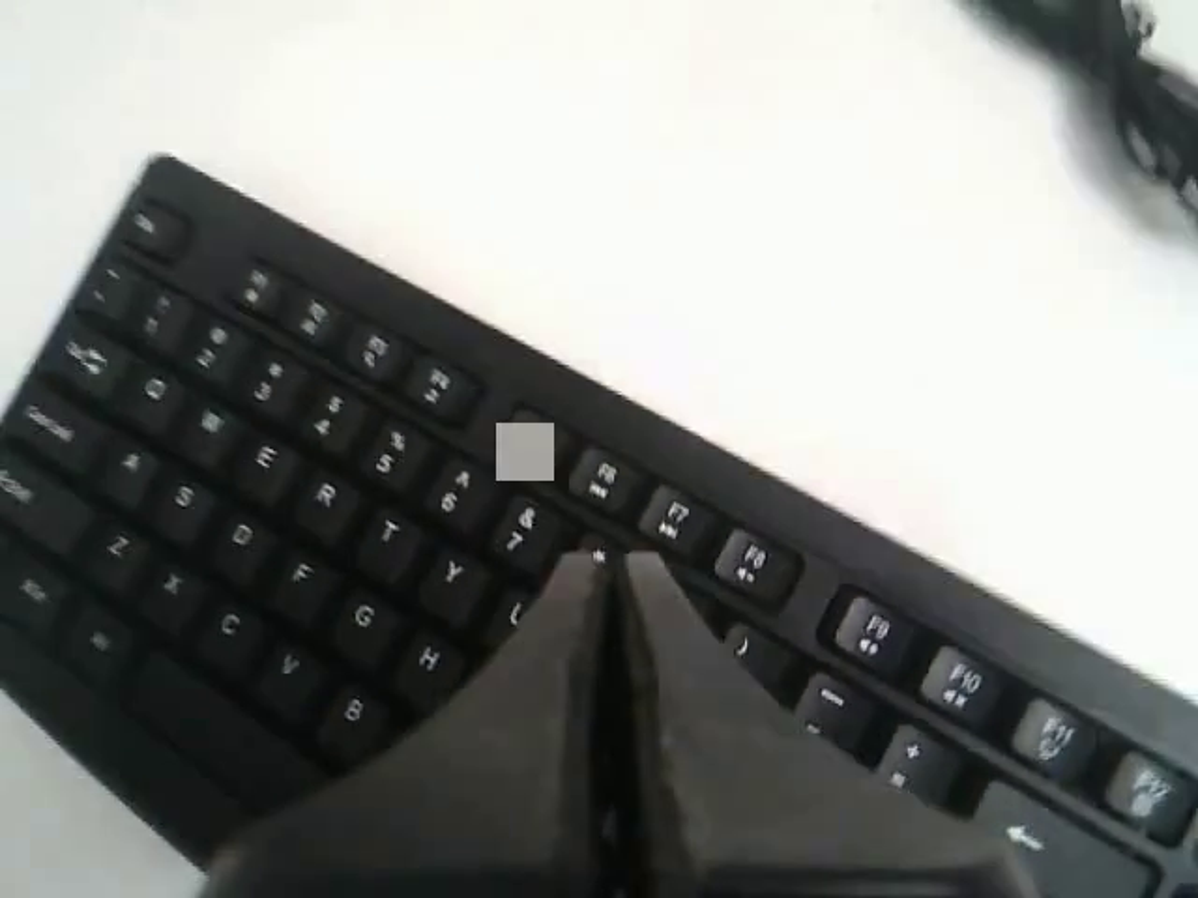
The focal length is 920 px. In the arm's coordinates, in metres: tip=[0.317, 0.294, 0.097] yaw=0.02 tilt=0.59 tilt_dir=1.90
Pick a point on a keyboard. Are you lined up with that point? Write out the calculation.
Keyboard: pixel (268, 550)
Spot straight below the gripper: (683, 638)
Gap right in the image ≈ -0.102 m
Gap up in the image ≈ 0.020 m
Image right, in the arm's axes = (cos(yaw), sin(yaw)) = (cos(0.02), sin(0.02)) = (1.000, 0.020)
Image up, in the arm's axes = (-sin(yaw), cos(yaw)) = (-0.020, 1.000)
Move = gap right · image right + gap up · image up = -0.102 · (1.000, 0.020) + 0.020 · (-0.020, 1.000) = (-0.102, 0.018) m
Target = tip + move = (0.317, 0.294) + (-0.102, 0.018) = (0.215, 0.312) m
Length of the move = √((-0.102)² + 0.018²) = 0.104 m
Lined up (within 0.02 m)? 0.104 ≥ 0.02, so no
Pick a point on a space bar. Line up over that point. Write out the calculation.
Space bar: pixel (234, 749)
Spot straight below the gripper: (683, 638)
Gap right in the image ≈ -0.108 m
Gap up in the image ≈ -0.027 m
Image right, in the arm's axes = (cos(yaw), sin(yaw)) = (cos(0.02), sin(0.02)) = (1.000, 0.020)
Image up, in the arm's axes = (-sin(yaw), cos(yaw)) = (-0.020, 1.000)
Move = gap right · image right + gap up · image up = -0.108 · (1.000, 0.020) + (-0.027) · (-0.020, 1.000) = (-0.107, -0.029) m
Target = tip + move = (0.317, 0.294) + (-0.107, -0.029) = (0.210, 0.265) m
Length of the move = √((-0.107)² + (-0.029)²) = 0.111 m
Lined up before moving (within 0.02 m)? 0.111 ≥ 0.02, so no
